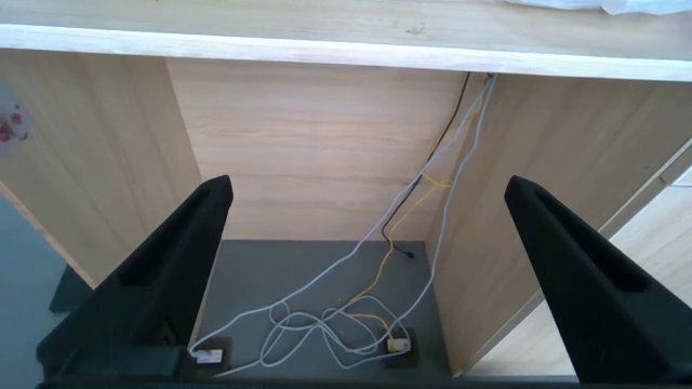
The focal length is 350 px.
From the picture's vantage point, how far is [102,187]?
22.93 inches

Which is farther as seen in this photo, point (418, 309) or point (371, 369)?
point (418, 309)

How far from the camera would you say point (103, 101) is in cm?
57.9

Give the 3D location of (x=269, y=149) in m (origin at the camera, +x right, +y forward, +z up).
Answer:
(-0.217, 1.005, 0.142)

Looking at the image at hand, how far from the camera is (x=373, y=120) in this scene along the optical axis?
0.945 m

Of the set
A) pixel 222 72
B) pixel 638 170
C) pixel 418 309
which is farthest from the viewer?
pixel 418 309

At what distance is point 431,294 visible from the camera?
1.215 meters

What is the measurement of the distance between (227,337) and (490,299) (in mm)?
766

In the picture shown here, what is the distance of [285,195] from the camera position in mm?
1143

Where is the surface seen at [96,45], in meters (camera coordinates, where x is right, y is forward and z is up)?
(-0.153, 0.217, 0.095)

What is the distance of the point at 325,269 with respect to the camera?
4.086ft

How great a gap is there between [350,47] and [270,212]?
1.027m

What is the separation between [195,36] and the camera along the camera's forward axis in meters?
0.214

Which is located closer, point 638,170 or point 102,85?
point 638,170

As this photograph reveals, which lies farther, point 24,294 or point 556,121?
point 24,294

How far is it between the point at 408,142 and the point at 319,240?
526 millimetres

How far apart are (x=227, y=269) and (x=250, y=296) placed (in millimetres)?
130

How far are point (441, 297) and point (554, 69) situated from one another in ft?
3.286

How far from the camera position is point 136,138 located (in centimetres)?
68.8

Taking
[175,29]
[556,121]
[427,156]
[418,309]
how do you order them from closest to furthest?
[175,29] < [556,121] < [427,156] < [418,309]

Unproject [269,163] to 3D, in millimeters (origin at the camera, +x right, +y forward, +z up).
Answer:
(-226, 1046, 107)

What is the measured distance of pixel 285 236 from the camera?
1.306 meters

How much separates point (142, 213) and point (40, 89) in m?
0.312
